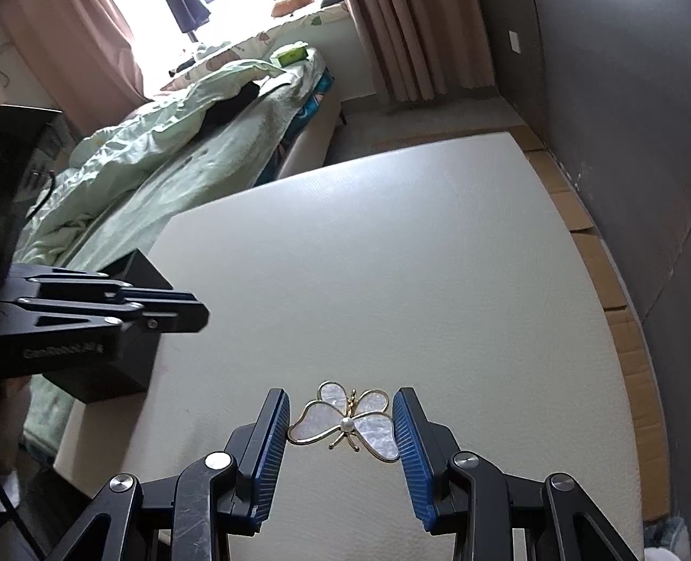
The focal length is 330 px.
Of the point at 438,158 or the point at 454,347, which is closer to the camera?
the point at 454,347

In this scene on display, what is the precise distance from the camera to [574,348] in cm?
13.3

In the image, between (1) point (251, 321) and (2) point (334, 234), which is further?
(2) point (334, 234)

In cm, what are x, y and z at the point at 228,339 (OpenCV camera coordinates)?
(-8.3, 4.1, 22.3)

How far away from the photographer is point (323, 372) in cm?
17.9

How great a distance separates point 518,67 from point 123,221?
138.6cm

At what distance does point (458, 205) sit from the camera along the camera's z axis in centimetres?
23.3

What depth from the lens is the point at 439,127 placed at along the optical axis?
127.7cm

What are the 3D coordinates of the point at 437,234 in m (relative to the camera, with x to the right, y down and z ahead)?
(0.063, -0.032, 0.221)

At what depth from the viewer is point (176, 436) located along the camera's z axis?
179 millimetres

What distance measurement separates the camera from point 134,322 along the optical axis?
0.136 metres

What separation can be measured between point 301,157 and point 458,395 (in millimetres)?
923

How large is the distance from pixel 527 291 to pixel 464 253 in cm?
4.9

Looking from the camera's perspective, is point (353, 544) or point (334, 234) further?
point (334, 234)

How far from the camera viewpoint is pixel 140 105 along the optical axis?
4.903ft

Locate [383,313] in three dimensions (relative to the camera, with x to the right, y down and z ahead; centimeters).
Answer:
(2.2, 1.9, 19.3)

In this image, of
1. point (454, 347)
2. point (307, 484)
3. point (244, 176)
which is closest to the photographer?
point (307, 484)

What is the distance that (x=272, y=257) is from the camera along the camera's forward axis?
10.56 inches

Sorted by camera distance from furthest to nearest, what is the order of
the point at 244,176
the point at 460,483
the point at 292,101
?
1. the point at 292,101
2. the point at 244,176
3. the point at 460,483

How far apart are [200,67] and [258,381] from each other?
197.3 cm

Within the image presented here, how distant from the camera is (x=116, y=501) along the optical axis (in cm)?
4.8

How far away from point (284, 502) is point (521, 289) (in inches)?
6.63

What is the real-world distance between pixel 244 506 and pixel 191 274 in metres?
0.276
